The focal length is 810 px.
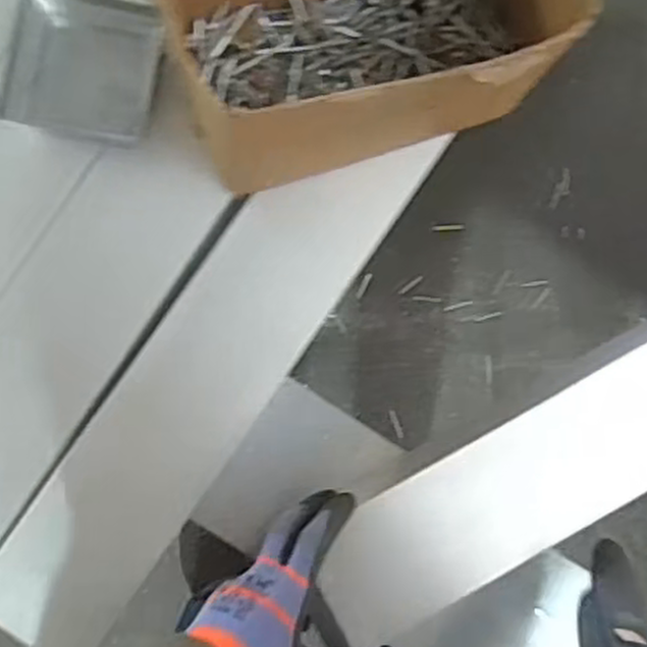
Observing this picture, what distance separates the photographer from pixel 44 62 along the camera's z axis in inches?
23.64

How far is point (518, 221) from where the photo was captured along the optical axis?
1284mm

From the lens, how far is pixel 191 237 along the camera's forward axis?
0.61m

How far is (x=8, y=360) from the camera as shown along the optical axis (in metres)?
0.60

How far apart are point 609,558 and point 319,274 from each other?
0.34m

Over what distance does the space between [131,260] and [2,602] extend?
0.26 meters

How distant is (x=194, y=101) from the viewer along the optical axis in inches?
21.25

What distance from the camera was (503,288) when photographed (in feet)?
4.29

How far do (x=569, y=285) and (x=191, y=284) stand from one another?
848 mm

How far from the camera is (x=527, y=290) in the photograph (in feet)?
4.29

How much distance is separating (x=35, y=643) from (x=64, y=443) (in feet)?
0.47

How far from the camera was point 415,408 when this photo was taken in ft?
4.38

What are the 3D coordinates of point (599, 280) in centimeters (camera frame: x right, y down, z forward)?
(45.0, -6.9, 129.7)

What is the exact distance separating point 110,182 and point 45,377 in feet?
0.50

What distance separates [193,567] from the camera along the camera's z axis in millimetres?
680

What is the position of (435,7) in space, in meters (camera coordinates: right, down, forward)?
(0.082, -0.228, 0.582)

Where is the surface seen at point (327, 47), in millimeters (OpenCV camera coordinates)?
(4, -202, 592)

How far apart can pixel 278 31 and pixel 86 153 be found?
167 mm
